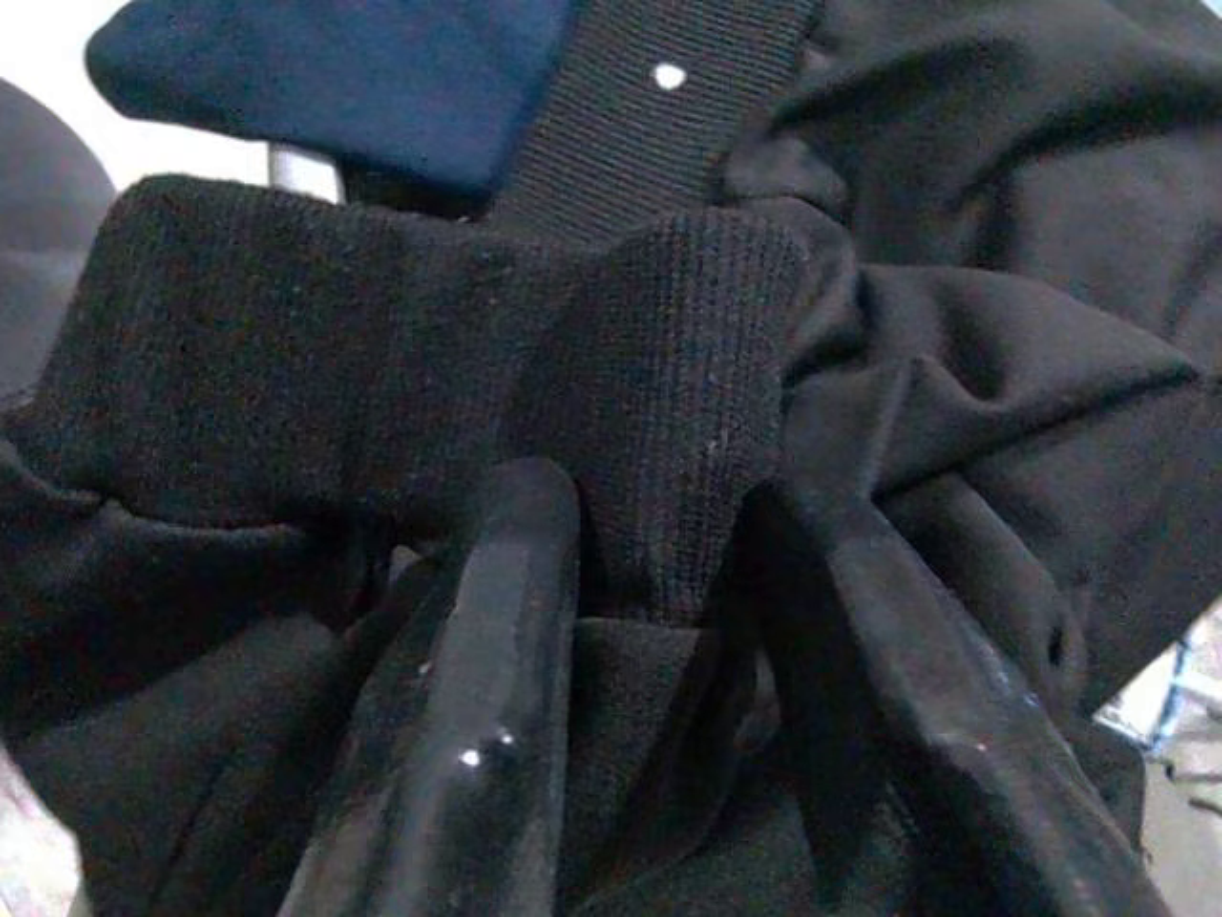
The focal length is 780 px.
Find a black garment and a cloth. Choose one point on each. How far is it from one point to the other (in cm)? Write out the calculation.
Black garment: at (948, 329), depth ≈ 14.1 cm
Cloth: at (363, 109), depth ≈ 15.6 cm
Gap in the image plane ≈ 12.1 cm
Depth gap = 15.6 - 14.1 = 1.5 cm
Total distance = sqrt(gap in the image plane^2 + depth gap^2) = sqrt(12.1^2 + 1.5^2) = 12.2 cm
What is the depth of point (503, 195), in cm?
15.9
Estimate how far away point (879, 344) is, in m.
0.144
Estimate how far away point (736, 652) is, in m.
0.093
